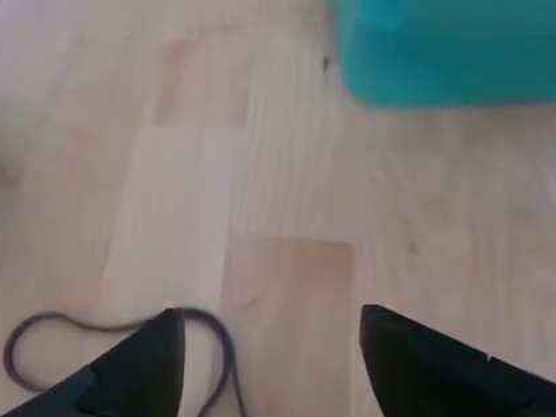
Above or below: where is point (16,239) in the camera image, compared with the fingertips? above
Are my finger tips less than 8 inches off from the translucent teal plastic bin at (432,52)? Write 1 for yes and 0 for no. 1
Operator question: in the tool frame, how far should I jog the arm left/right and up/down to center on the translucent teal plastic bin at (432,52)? 2.6 inches to the right, 2.7 inches up
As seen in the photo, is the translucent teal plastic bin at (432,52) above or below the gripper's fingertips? above
